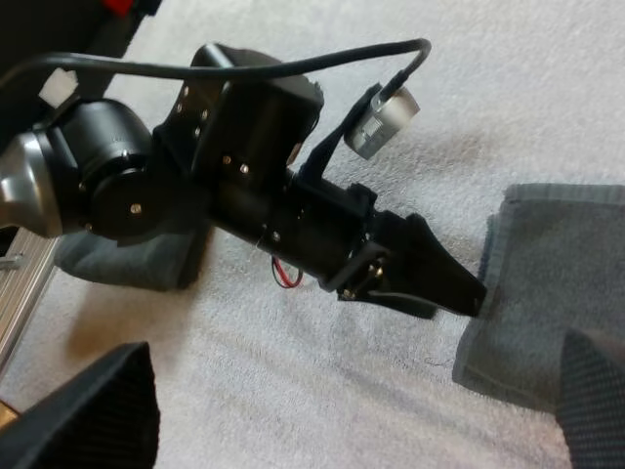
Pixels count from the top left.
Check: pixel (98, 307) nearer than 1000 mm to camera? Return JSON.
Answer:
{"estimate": true}
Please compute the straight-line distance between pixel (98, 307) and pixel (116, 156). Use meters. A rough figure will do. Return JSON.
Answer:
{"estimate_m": 0.36}
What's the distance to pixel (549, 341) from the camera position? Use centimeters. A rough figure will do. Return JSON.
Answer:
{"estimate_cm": 41}
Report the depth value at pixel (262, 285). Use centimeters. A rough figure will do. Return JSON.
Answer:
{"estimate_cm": 54}
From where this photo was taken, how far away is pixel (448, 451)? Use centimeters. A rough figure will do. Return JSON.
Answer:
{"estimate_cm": 42}
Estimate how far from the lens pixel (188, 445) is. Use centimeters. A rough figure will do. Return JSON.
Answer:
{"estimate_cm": 52}
